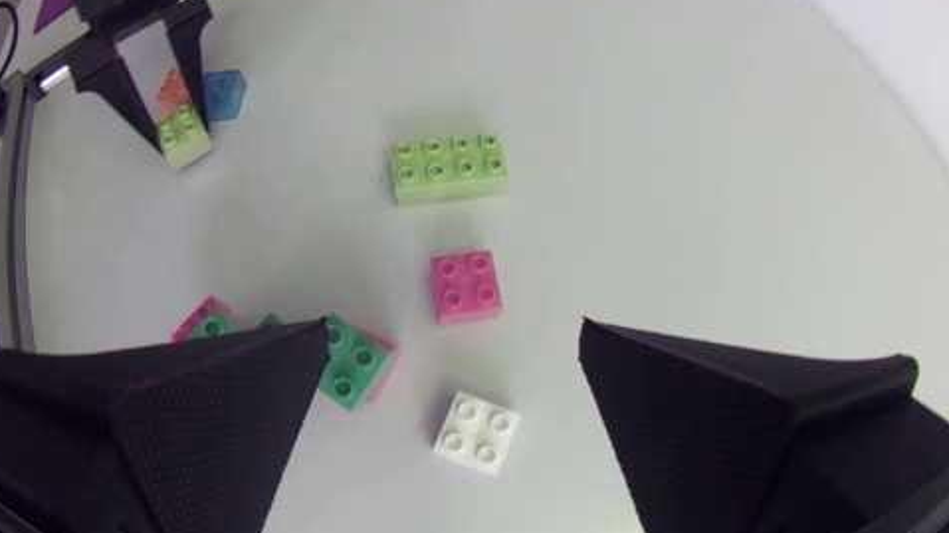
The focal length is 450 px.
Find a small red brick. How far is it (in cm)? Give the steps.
Pixel: (472, 284)
Endpoints: (458, 253), (469, 320)
Apparent span = √((469 - 458)² + (320 - 253)²) = 68 px
True span ≈ 3.4 cm
Distance = focal length × true span / apparent span = 450 × 3.4 / 68 = 22.5 cm
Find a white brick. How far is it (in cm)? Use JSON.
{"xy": [478, 430], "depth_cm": 18.7}
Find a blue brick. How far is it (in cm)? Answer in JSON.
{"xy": [220, 92], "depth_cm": 26.9}
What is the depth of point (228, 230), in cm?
24.6
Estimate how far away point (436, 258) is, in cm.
22.4
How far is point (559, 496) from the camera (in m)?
0.188
